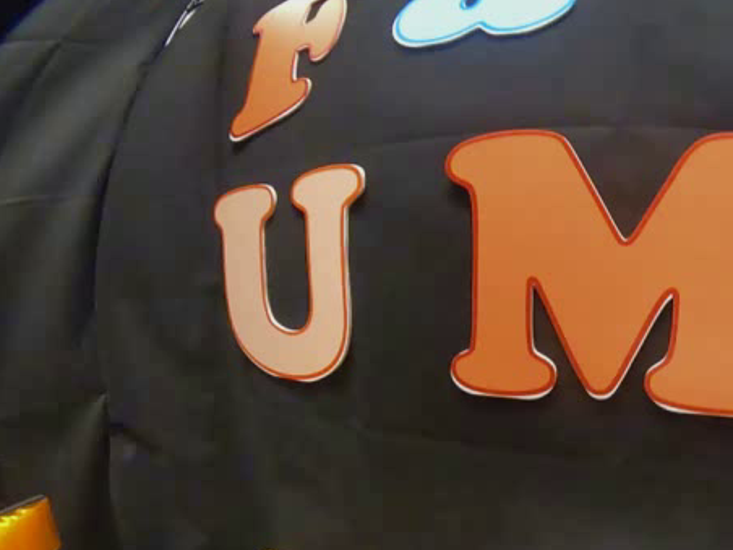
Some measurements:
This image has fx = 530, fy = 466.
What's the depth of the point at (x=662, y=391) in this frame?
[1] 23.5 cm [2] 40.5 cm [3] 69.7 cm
2
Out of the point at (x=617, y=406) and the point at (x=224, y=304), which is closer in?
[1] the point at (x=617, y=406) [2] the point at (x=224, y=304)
1
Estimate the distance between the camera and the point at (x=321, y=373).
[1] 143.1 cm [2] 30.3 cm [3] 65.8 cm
3
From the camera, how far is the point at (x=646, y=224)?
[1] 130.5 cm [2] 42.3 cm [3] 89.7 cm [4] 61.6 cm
2
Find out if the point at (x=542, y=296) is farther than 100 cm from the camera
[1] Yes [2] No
2
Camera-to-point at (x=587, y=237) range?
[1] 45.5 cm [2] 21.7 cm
1
